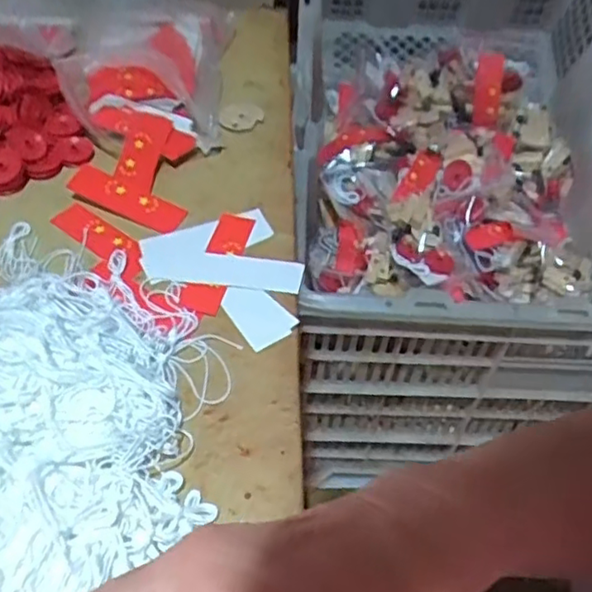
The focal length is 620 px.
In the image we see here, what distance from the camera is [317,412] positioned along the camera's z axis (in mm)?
670

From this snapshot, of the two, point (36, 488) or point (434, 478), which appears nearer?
point (434, 478)

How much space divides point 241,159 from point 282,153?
0.035m

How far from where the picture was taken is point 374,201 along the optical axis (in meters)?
0.629

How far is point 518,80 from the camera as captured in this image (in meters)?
0.610

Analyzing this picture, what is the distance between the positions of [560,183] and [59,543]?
2.011 ft

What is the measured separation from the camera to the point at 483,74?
592 millimetres

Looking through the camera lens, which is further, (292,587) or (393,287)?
(393,287)

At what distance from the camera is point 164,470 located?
0.333 metres

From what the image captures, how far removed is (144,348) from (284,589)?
0.220 m

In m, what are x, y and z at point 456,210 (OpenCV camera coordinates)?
(0.163, -0.087, 0.630)

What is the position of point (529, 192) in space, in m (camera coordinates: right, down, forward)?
(0.252, -0.112, 0.673)

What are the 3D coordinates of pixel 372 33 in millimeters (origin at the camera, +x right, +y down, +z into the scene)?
(82, -281, 667)

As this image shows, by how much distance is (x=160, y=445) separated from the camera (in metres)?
0.335

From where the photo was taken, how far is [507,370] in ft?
1.975

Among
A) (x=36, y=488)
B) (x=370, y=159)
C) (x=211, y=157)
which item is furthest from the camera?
(x=370, y=159)

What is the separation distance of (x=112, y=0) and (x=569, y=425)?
0.534m

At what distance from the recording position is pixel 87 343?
1.141ft

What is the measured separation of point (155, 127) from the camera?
0.496 metres

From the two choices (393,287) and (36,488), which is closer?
(36,488)

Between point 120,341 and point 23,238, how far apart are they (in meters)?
0.135

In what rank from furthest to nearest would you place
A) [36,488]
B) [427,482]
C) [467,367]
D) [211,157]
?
1. [467,367]
2. [211,157]
3. [36,488]
4. [427,482]

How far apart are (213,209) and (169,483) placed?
20.7 centimetres
